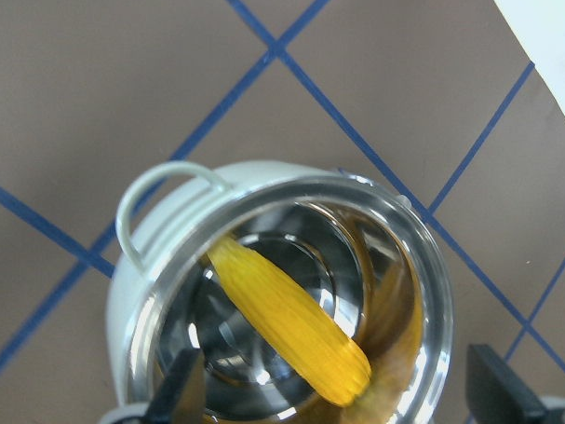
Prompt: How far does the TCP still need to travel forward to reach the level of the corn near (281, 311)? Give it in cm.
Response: 15.5

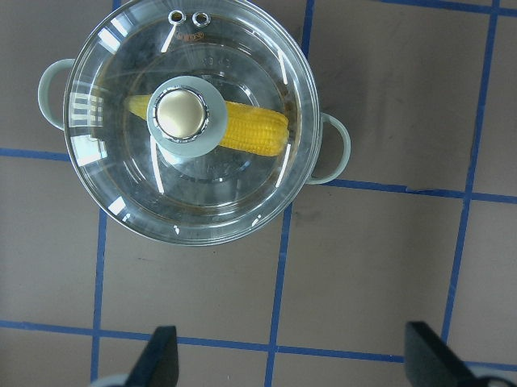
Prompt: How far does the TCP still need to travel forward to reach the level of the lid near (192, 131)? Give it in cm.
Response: 14.2

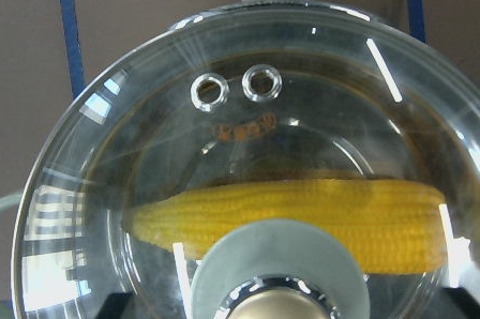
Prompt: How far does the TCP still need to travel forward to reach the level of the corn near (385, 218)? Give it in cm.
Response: 9.4

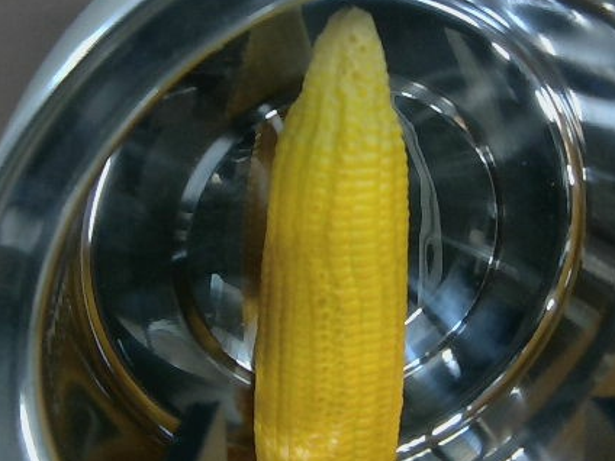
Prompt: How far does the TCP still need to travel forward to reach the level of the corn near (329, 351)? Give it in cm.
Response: 5.9

